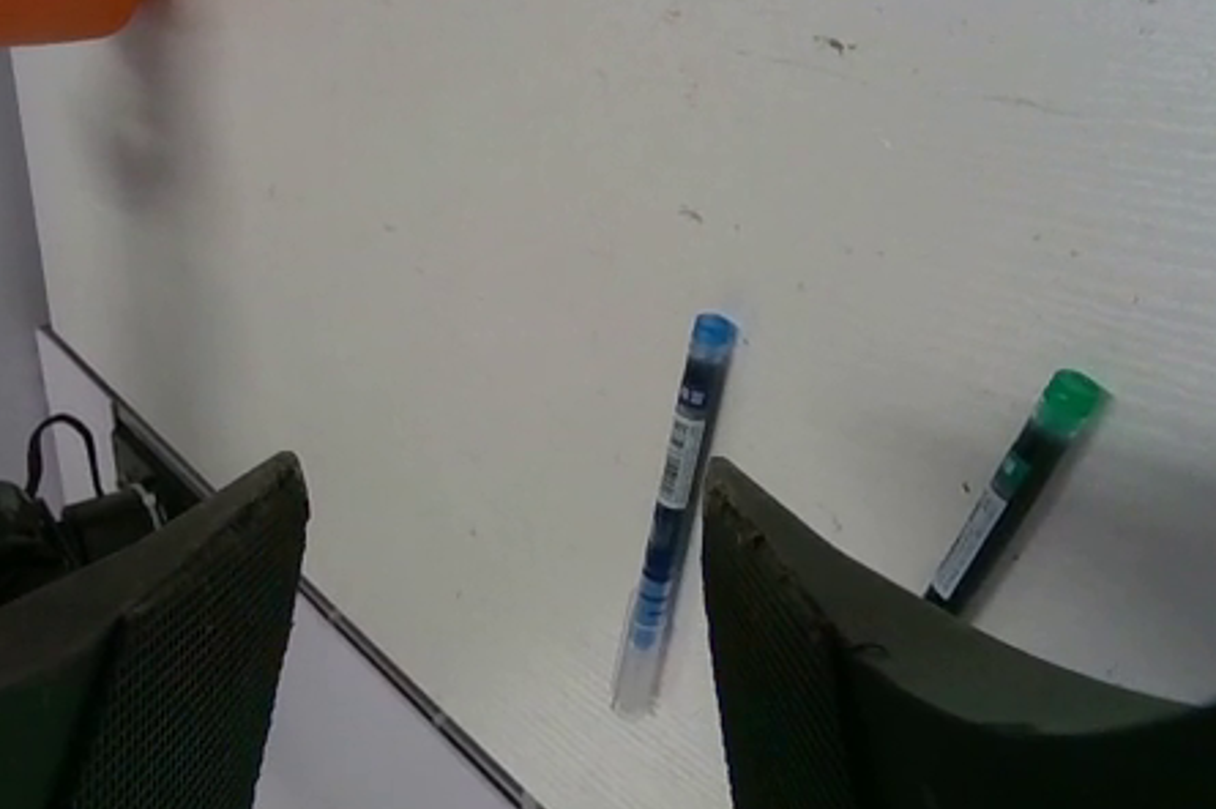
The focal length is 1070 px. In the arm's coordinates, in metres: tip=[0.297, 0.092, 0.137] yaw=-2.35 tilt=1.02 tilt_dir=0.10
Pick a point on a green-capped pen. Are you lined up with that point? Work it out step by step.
Green-capped pen: pixel (1015, 460)
Where the gripper would land if lowered straight down: (989, 326)
Offset right in the picture ≈ 0.013 m
Offset up in the picture ≈ -0.023 m
Picture right, in the arm's axes = (cos(yaw), sin(yaw)) = (cos(-2.35), sin(-2.35)) = (-0.703, -0.711)
Picture up, in the arm's axes = (-sin(yaw), cos(yaw)) = (0.711, -0.703)
Move = offset right * picture right + offset up * picture up = 0.013 * (-0.703, -0.711) + (-0.023) * (0.711, -0.703) = (-0.025, 0.007) m
Target = tip + move = (0.297, 0.092) + (-0.025, 0.007) = (0.272, 0.099) m
Length of the move = sqrt((-0.025)^2 + 0.007^2) = 0.026 m
Lined up (within 0.02 m)? 0.026 >= 0.02, so no
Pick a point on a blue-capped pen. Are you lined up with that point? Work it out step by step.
Blue-capped pen: pixel (676, 498)
Where the gripper would land if lowered straight down: (989, 326)
Offset right in the picture ≈ -0.083 m
Offset up in the picture ≈ -0.068 m
Picture right, in the arm's axes = (cos(yaw), sin(yaw)) = (cos(-2.35), sin(-2.35)) = (-0.703, -0.711)
Picture up, in the arm's axes = (-sin(yaw), cos(yaw)) = (0.711, -0.703)
Move = offset right * picture right + offset up * picture up = -0.083 * (-0.703, -0.711) + (-0.068) * (0.711, -0.703) = (0.010, 0.107) m
Target = tip + move = (0.297, 0.092) + (0.010, 0.107) = (0.307, 0.199) m
Length of the move = sqrt(0.010^2 + 0.107^2) = 0.107 m
Lined up (within 0.02 m)? 0.107 >= 0.02, so no
